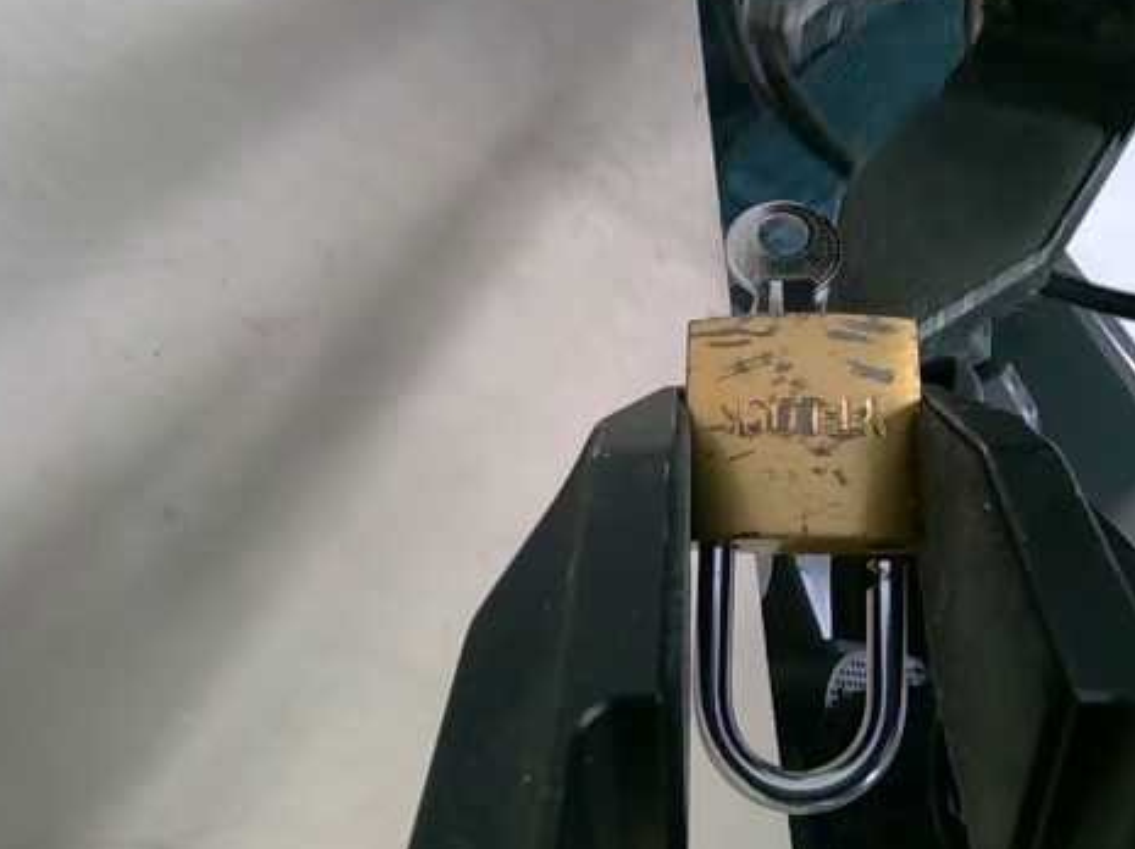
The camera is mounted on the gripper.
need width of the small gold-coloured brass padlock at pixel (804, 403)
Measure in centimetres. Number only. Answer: 2.2
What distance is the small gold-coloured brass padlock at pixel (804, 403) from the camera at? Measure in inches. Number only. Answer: 3.8
